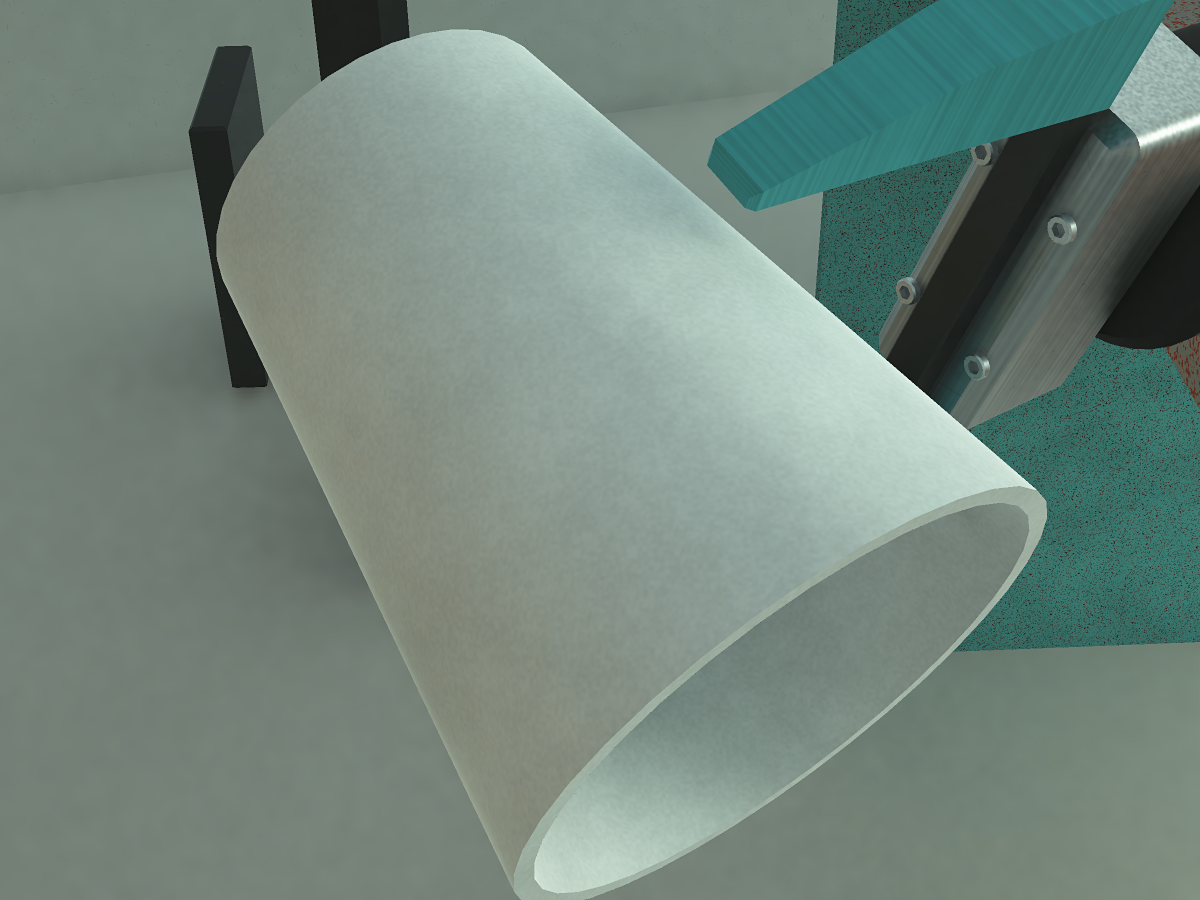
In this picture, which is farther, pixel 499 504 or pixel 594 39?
pixel 594 39

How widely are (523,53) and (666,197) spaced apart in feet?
0.128

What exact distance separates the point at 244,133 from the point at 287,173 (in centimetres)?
192.9

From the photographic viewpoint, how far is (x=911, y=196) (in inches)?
57.44

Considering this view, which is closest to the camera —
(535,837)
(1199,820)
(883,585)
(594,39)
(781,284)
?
(535,837)

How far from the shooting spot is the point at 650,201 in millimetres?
225

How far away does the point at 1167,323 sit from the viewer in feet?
0.985

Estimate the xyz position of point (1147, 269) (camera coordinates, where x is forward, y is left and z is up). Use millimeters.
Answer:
(300, -97, 32)

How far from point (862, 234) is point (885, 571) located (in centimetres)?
125.6

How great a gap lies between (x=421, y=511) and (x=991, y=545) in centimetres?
8.2

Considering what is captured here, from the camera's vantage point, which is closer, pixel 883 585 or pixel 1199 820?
pixel 883 585

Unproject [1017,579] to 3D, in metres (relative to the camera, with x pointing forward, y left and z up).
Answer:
(1.731, -0.427, -0.133)

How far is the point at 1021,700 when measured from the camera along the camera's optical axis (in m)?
1.730

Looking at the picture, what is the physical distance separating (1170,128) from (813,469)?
10.6cm

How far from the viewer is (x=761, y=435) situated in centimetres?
19.6

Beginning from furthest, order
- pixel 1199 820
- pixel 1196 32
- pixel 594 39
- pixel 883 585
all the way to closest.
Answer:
pixel 594 39 > pixel 1199 820 > pixel 1196 32 > pixel 883 585

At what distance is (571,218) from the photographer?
8.60 inches

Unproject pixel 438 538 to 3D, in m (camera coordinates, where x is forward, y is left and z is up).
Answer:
(0.208, 0.020, -0.011)

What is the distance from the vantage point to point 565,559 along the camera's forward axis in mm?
195

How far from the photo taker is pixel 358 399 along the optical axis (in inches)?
8.66

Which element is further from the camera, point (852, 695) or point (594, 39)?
point (594, 39)

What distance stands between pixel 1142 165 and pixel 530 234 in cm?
10.3

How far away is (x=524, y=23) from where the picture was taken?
8.849ft
